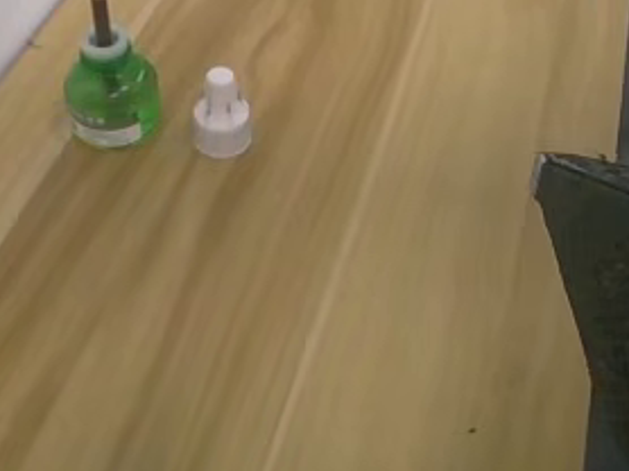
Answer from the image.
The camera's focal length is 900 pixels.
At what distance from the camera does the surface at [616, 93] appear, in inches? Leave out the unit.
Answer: 17.7
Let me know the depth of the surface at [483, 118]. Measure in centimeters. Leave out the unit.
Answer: 43.8
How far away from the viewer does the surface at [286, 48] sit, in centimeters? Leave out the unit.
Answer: 46.9
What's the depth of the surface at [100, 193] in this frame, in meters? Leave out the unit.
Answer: 0.403
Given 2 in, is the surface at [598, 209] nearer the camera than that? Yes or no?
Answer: No.
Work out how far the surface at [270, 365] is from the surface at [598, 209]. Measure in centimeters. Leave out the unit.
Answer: 26.4
